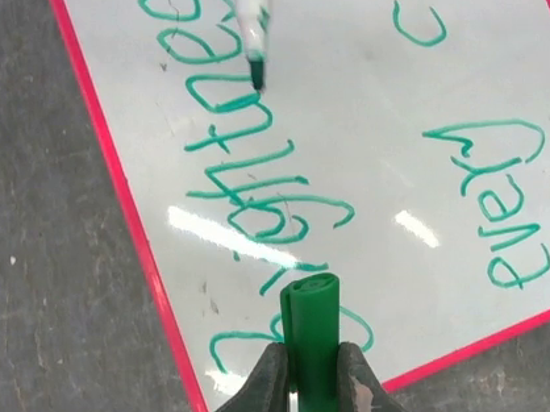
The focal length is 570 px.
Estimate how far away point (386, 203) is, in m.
0.299
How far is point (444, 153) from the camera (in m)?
0.318
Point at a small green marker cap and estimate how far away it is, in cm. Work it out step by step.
Pixel: (309, 295)
Edges: (287, 350), (337, 350)
Span in the image = 337 − 287 = 50 px
Actual span ≈ 1.2 cm
Depth = focal length × actual span ÷ span in the image = 570 × 1.2 ÷ 50 = 13.7 cm
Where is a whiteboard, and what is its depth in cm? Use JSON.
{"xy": [415, 170], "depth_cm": 31.0}
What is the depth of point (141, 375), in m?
0.512
